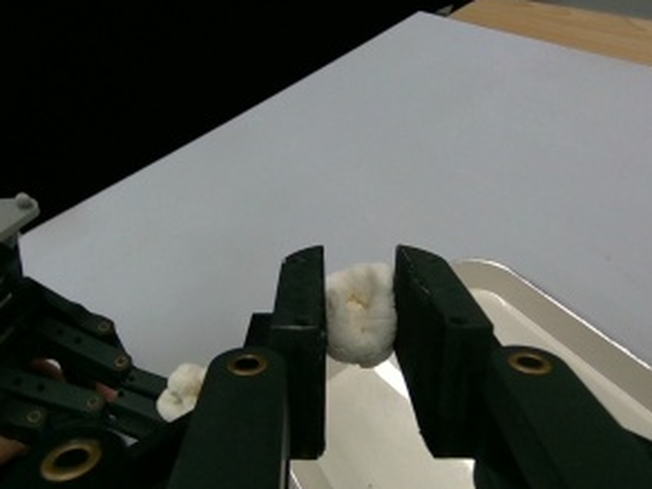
Q: Estimate how far from the lens the marshmallow at column 360, row 315 is. Use centimetres. Number only.
A: 9.3
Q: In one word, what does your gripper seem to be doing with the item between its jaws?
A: Grasping
Q: Between the marshmallow at column 360, row 315 and the spot at column 376, row 173, how far is it in centimetres? Number only.
A: 29.9
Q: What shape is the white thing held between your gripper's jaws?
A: Roundish and lumpy
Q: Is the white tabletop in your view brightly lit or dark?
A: Bright
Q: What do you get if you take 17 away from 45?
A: Taking 17 away from 45 leaves 28.
